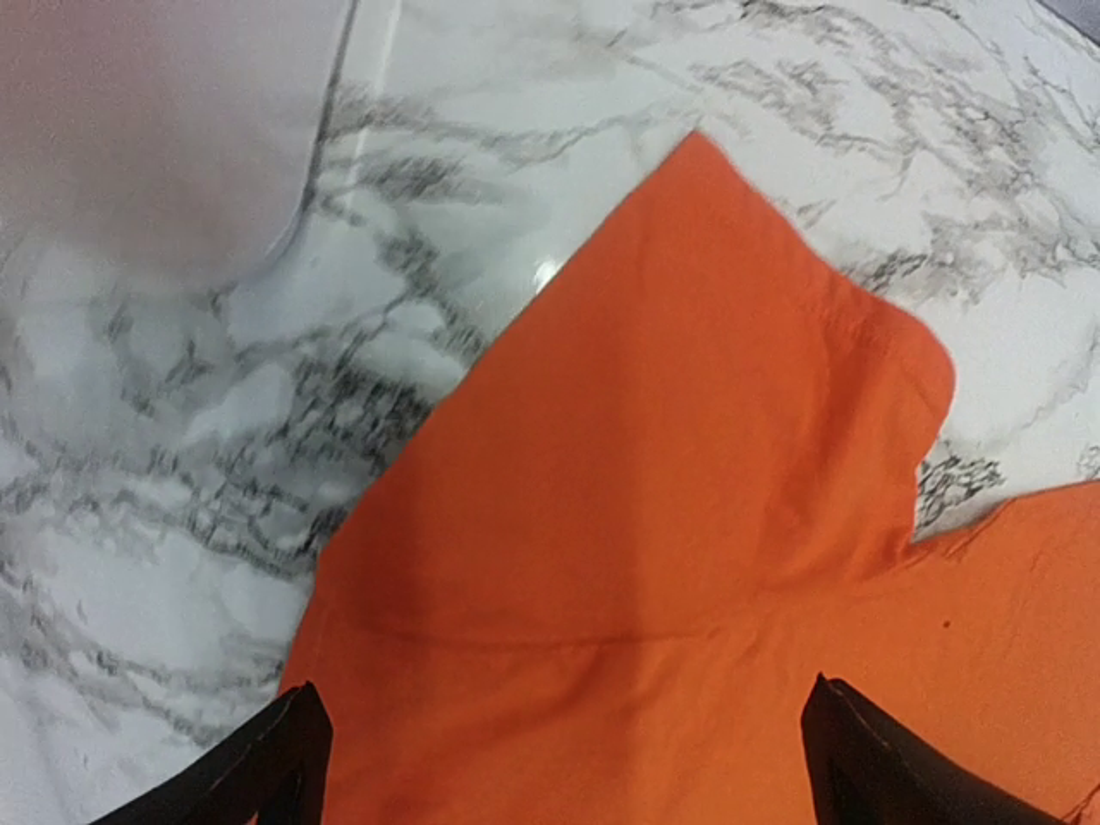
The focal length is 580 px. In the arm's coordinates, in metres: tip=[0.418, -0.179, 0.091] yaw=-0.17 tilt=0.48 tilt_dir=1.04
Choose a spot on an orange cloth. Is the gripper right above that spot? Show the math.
Orange cloth: at (578, 614)
Going straight down, the gripper lands at: (520, 603)
Offset right in the image ≈ 0.018 m
Offset up in the image ≈ -0.005 m
Image right, in the arm's axes = (cos(yaw), sin(yaw)) = (cos(-0.17), sin(-0.17)) = (0.986, -0.169)
Image up, in the arm's axes = (-sin(yaw), cos(yaw)) = (0.169, 0.986)
Move = offset right * image right + offset up * image up = 0.018 * (0.986, -0.169) + (-0.005) * (0.169, 0.986) = (0.017, -0.008) m
New position = tip + move = (0.418, -0.179) + (0.017, -0.008) = (0.435, -0.187) m
Length of the move = sqrt(0.017^2 + (-0.008)^2) = 0.019 m
Lined up (within 0.02 m)? 0.019 < 0.02, so yes
